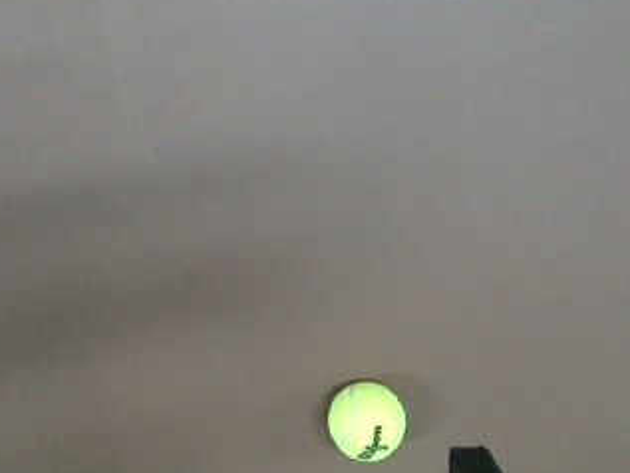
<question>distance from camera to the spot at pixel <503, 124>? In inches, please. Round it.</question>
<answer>26 inches, roughly.</answer>
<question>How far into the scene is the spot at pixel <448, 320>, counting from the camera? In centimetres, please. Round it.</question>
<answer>Somewhere near 71 centimetres.</answer>
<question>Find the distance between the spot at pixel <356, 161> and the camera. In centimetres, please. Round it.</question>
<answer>Close to 67 centimetres.</answer>
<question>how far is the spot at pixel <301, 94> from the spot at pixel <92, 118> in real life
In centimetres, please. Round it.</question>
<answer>About 18 centimetres.</answer>
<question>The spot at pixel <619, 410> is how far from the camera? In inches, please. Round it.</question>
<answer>Maybe 29 inches.</answer>
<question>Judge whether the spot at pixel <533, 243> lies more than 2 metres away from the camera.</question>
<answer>No</answer>
